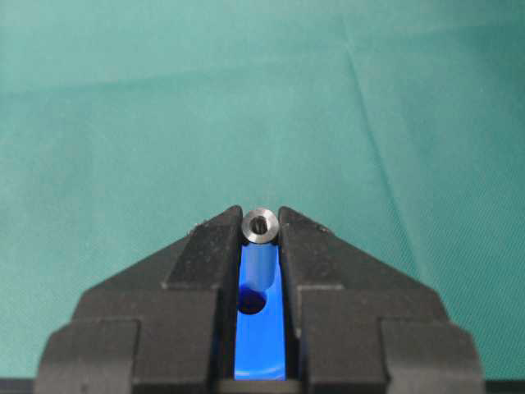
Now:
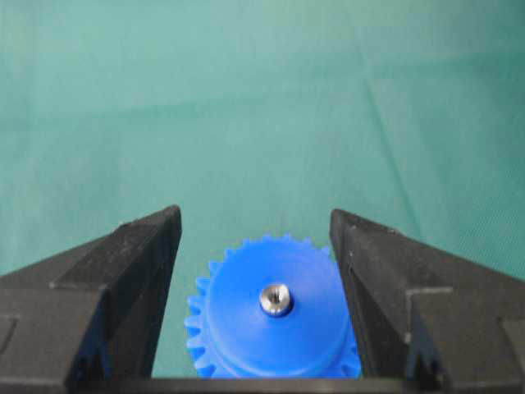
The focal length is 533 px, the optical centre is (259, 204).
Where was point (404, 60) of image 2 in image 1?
[389, 30]
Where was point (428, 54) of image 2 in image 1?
[414, 24]
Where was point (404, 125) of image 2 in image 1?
[386, 103]
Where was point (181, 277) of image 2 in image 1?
hidden
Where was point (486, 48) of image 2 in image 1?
[475, 17]
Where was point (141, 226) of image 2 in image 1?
on the gripper
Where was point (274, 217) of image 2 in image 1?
[250, 201]
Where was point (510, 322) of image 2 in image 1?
on the gripper
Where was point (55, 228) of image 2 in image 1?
[27, 212]
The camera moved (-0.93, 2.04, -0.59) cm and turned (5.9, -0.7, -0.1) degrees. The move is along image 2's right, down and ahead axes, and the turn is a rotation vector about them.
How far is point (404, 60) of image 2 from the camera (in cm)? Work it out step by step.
In image 1: (389, 30)
Lens distortion: small
Without the rotation = (389, 30) rotated by (-5.9, 0.7, 0.1) degrees = (392, 89)
Disparity in y = 89 - 60 = 29 px
Pixels from centre = 89 - 204 = -115 px
Depth = (focal length × move down - pixels from centre × move ahead) / disparity = (533 × 2.04 - (-115) × (-0.59)) / 29 = (1087.32 - 67.85) / 29 = 1019.47 / 29 = 35.2 cm
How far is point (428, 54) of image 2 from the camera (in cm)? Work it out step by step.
In image 1: (414, 24)
Lens distortion: small
Without the rotation = (414, 24) rotated by (-5.9, 0.7, 0.1) degrees = (417, 83)
Disparity in y = 83 - 54 = 29 px
Pixels from centre = 83 - 204 = -121 px
Depth = (focal length × move down - pixels from centre × move ahead) / disparity = (533 × 2.04 - (-121) × (-0.59)) / 29 = (1087.32 - 71.39) / 29 = 1015.93 / 29 = 35.0 cm
